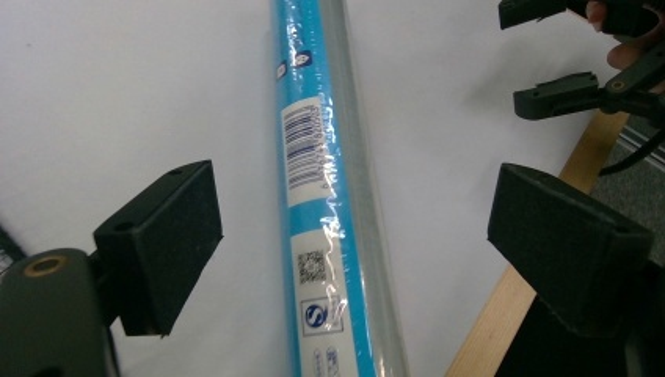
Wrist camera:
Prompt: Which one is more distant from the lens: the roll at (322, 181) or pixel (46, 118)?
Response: Pixel (46, 118)

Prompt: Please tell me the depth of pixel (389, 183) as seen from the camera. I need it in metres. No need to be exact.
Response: 0.24 m

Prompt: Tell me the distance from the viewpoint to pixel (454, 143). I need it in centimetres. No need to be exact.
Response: 26 cm

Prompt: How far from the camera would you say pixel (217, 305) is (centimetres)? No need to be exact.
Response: 20 cm

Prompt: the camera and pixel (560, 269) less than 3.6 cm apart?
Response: Nope

